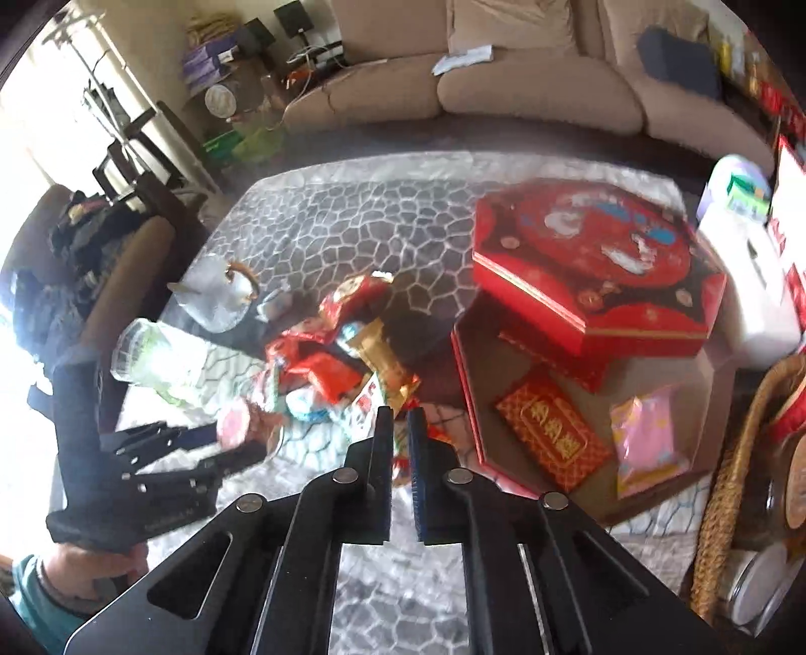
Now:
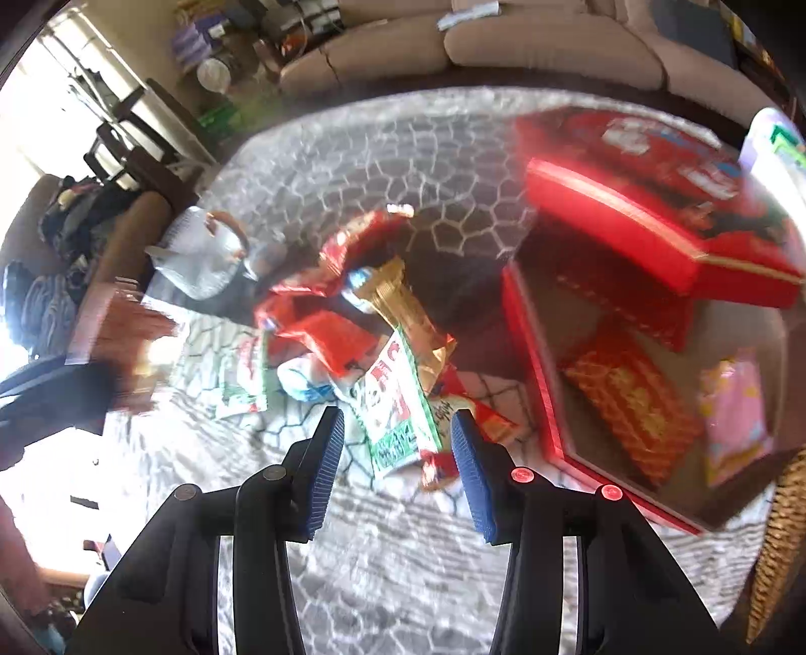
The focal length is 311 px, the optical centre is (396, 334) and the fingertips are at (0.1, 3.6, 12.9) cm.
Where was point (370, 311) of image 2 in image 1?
[356, 357]
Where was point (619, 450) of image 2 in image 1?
[536, 465]
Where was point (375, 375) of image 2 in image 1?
[359, 403]
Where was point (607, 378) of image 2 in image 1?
[527, 411]
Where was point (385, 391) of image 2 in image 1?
[366, 415]
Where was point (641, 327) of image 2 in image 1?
[565, 373]
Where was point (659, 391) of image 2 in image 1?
[572, 422]
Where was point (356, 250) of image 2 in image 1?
[348, 308]
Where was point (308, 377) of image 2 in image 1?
[310, 403]
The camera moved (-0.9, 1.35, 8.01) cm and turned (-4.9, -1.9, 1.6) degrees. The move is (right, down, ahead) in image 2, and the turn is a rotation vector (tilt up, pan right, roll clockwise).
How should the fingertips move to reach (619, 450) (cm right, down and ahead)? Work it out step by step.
In image 1: (536, 465)
Lens distortion: too large to triangulate
Depth by eye ≈ 13.5 cm
Right of the camera ≈ 12.8 cm
Down from the camera ≈ 6.6 cm
Offset = (right, down, depth) − fingertips = (12.8, 6.6, 13.5) − (0.1, 3.6, 12.9) = (12.7, 3.0, 0.6) cm
Between the fingers? no
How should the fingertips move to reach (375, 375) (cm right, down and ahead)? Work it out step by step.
In image 1: (359, 403)
Lens distortion: small
Corrected for the turn = (359, 403) rotated by (4.9, 1.9, -1.6) degrees = (371, 376)
Disparity in x = 371 − 375 = -4 px, too small to triangulate
Depth by eye ≈ 17.5 cm
Right of the camera = (x − centre x) × depth ÷ focal length = (375 − 396) × 17.5 ÷ 311 = -1.2 cm
Down from the camera = (y − centre y) × depth ÷ focal length = (375 − 334) × 17.5 ÷ 311 = 2.3 cm
Offset = (right, down, depth) − fingertips = (-1.2, 2.3, 17.5) − (0.1, 3.6, 12.9) = (-1.3, -1.3, 4.6) cm
Between the fingers? no
